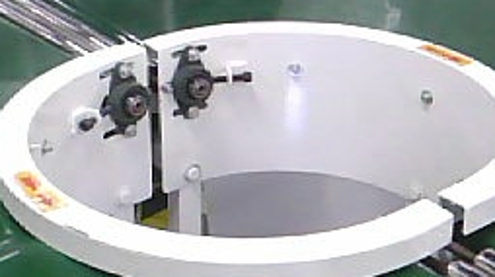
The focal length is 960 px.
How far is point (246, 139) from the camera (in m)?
1.437
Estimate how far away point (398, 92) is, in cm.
133.6
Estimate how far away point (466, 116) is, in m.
1.242
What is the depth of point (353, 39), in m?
1.359
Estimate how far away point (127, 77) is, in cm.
128.3
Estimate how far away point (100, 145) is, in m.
1.290
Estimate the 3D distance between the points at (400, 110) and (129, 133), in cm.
38.0
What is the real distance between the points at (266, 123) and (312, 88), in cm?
8.7
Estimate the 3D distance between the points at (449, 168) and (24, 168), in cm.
59.2
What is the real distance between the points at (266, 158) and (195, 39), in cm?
22.0
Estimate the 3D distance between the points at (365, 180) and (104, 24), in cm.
48.4
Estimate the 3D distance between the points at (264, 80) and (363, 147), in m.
0.176
